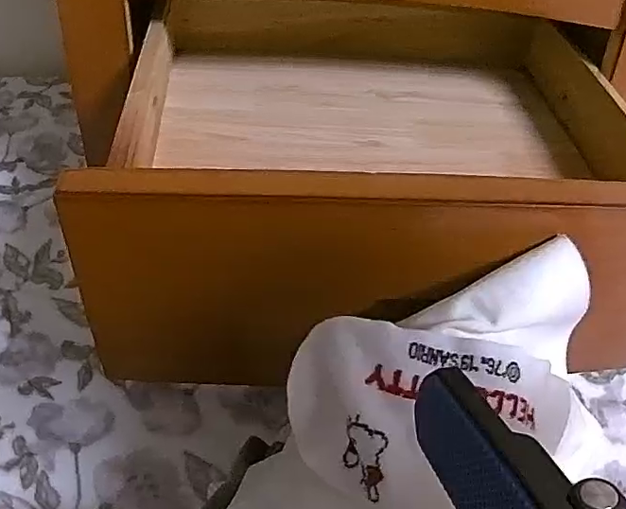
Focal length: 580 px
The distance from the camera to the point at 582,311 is 27.3 centimeters.
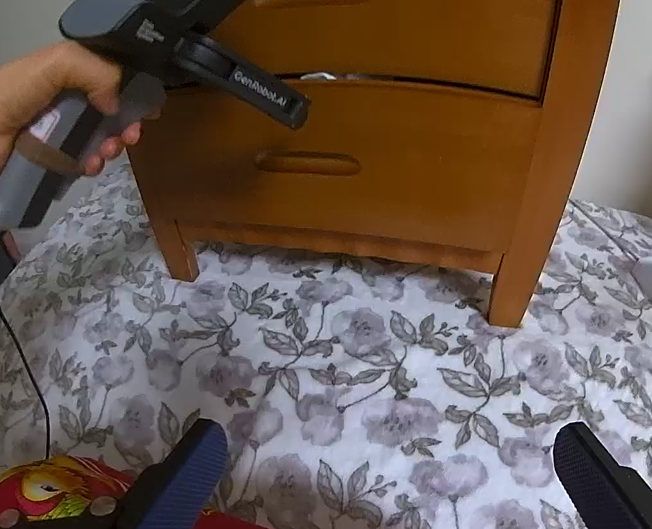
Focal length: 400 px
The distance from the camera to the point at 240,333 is 45.0 centimeters.
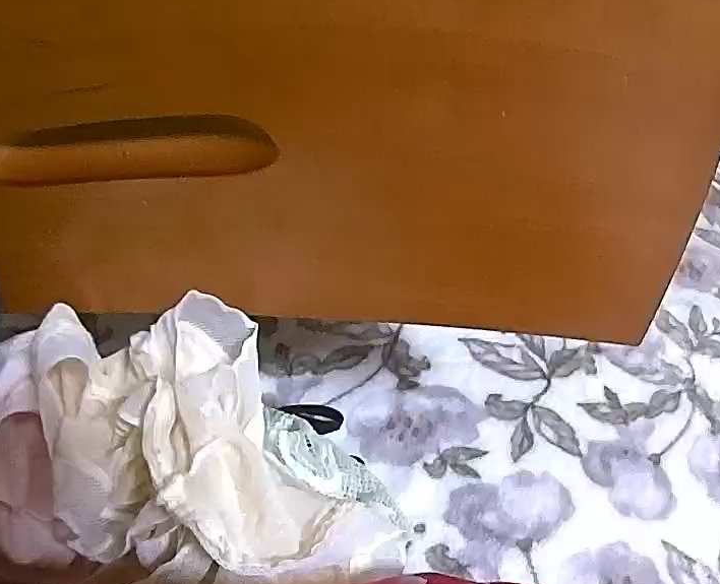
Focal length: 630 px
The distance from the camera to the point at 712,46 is 15.1 centimeters.
